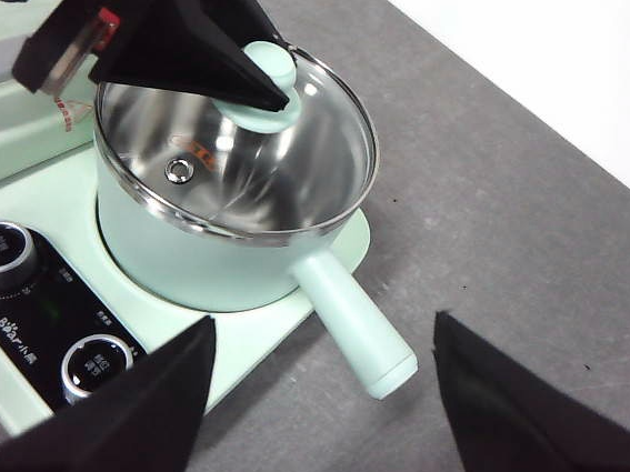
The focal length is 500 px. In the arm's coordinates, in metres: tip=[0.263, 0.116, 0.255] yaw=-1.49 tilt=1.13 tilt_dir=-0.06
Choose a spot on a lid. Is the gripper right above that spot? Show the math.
Lid: at (327, 158)
Where the gripper would land: below the picture
Offset right in the picture ≈ 0.029 m
Offset up in the picture ≈ 0.176 m
Picture right, in the arm's axes = (cos(yaw), sin(yaw)) = (cos(-1.49), sin(-1.49)) = (0.081, -0.997)
Picture up, in the arm's axes = (-sin(yaw), cos(yaw)) = (0.997, 0.081)
Move = offset right * picture right + offset up * picture up = 0.029 * (0.081, -0.997) + 0.176 * (0.997, 0.081) = (0.178, -0.015) m
Target = tip + move = (0.263, 0.116) + (0.178, -0.015) = (0.441, 0.101) m
Distance to move = sqrt(0.178^2 + (-0.015)^2) = 0.179 m
Lined up (within 0.02 m)? 0.179 >= 0.02, so no
